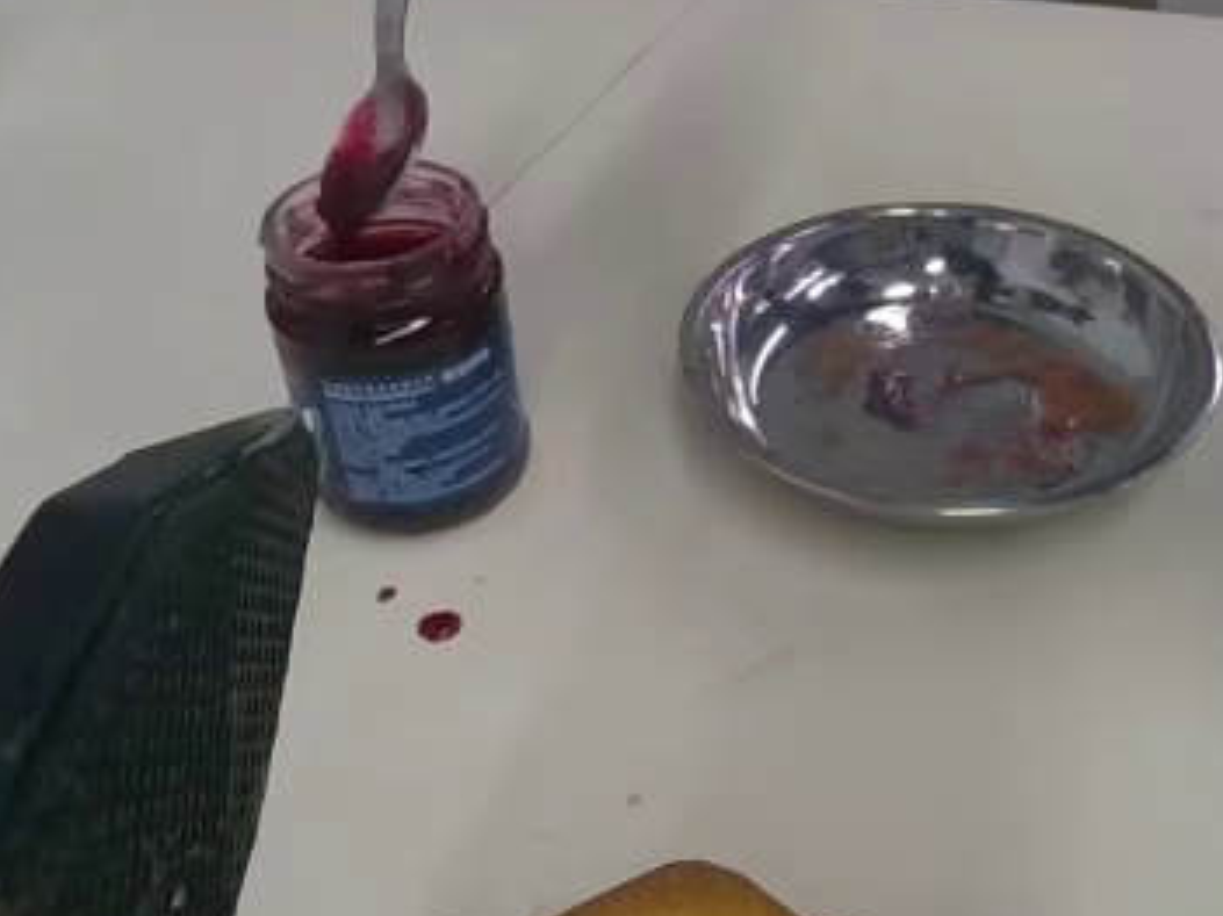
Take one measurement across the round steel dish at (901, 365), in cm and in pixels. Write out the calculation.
Actual size ≈ 13.7 cm
Edges: (684, 365), (1221, 365)
Apparent size = 1221 - 684 = 537 px
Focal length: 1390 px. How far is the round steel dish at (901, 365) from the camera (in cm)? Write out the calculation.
Distance from the camera = focal length × actual size / apparent size = 1390 × 13.7 / 537 = 35.5 cm
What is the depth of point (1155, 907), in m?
0.253
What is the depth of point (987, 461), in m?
0.352
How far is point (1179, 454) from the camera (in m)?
0.322
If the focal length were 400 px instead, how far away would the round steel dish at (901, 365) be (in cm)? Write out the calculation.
Distance from the camera = focal length × actual size / apparent size = 400 × 13.7 / 537 = 10.2 cm
